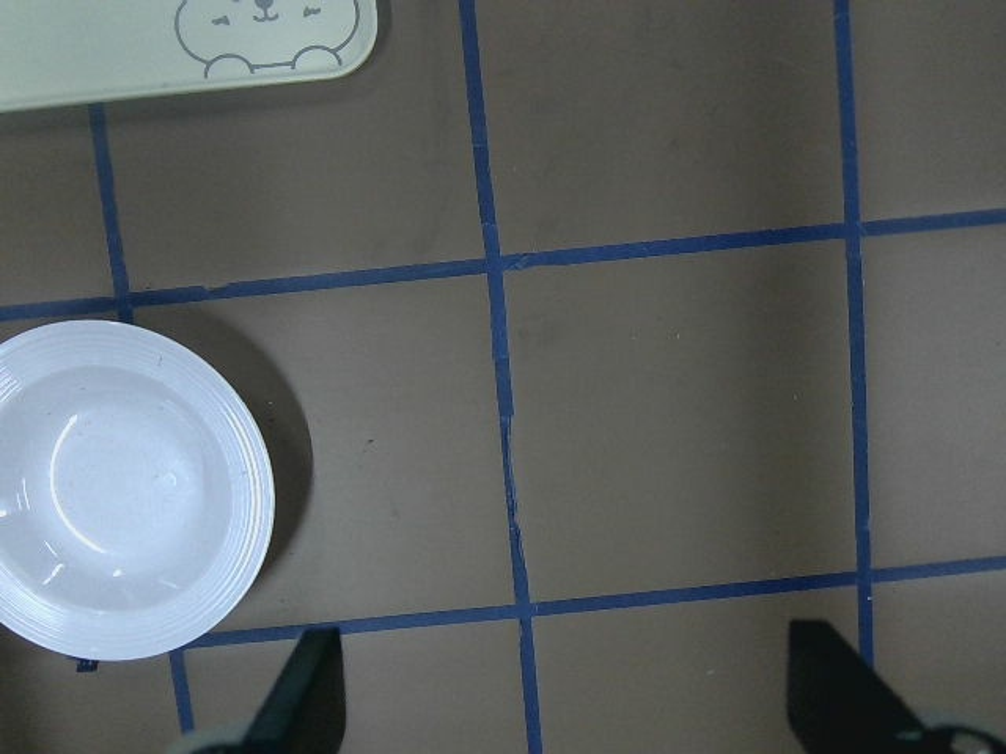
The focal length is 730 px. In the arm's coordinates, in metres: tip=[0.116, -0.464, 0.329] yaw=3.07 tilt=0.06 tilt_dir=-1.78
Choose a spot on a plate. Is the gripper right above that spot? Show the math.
Plate: pixel (137, 501)
Where the gripper would land: (521, 437)
Gap right in the picture ≈ -0.259 m
Gap up in the picture ≈ -0.038 m
Picture right, in the arm's axes = (cos(yaw), sin(yaw)) = (cos(3.07), sin(3.07)) = (-0.997, 0.072)
Picture up, in the arm's axes = (-sin(yaw), cos(yaw)) = (-0.072, -0.997)
Move = gap right · picture right + gap up · picture up = -0.259 · (-0.997, 0.072) + (-0.038) · (-0.072, -0.997) = (0.261, 0.019) m
New position = tip + move = (0.116, -0.464) + (0.261, 0.019) = (0.377, -0.445) m
Distance to move = √(0.261² + 0.019²) = 0.262 m
Lined up (within 0.02 m)? 0.262 ≥ 0.02, so no
